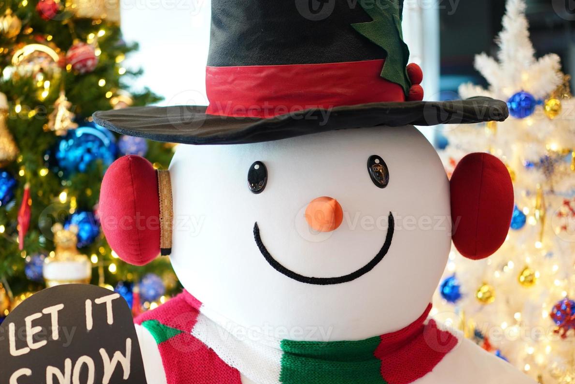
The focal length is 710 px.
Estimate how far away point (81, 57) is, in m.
2.137
